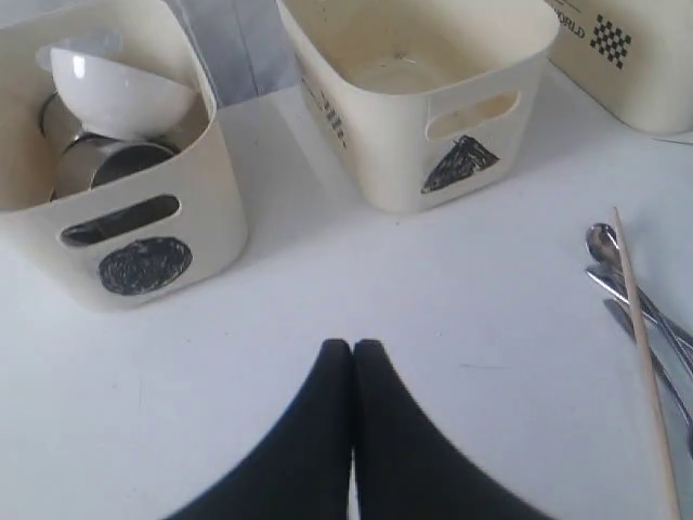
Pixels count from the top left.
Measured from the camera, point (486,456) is 34.7 cm away.
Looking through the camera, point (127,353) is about 41.7 cm away.
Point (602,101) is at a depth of 54.4 cm.
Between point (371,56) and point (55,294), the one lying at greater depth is point (371,56).
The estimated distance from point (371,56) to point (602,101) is 24.8 cm.
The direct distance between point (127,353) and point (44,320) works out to 8.5 cm.
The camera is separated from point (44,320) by 44.3 cm.
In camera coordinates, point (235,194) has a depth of 42.1 cm.
